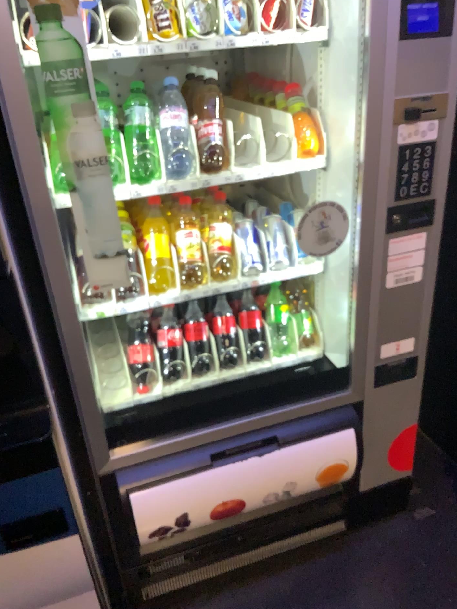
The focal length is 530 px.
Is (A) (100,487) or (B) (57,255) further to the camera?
(A) (100,487)

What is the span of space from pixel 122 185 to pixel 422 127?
0.66 metres

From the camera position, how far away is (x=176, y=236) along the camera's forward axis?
129cm

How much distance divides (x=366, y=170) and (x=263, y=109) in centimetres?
37

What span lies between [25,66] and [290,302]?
94cm

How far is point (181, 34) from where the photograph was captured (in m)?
1.05

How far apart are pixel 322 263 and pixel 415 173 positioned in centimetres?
34

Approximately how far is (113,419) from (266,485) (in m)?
0.41

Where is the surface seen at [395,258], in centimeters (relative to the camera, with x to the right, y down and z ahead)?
(39, -11, 124)

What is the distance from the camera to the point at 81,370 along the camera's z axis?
3.63 feet

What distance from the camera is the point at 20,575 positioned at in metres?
1.08

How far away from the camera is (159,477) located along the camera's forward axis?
1.21 meters

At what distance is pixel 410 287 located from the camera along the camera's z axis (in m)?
1.29

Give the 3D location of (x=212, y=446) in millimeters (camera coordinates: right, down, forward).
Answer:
(-38, 341, 1274)

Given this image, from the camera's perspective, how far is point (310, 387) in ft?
4.77

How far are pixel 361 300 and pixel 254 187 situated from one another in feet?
2.02

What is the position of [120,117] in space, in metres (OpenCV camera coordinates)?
(-0.25, -0.42, 1.19)

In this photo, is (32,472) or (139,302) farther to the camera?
(139,302)

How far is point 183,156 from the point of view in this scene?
1.18 m

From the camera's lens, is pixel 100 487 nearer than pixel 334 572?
Yes

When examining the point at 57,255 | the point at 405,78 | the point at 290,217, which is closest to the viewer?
the point at 57,255

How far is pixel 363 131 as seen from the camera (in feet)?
3.44

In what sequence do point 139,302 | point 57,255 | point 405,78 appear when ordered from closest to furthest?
point 57,255
point 405,78
point 139,302
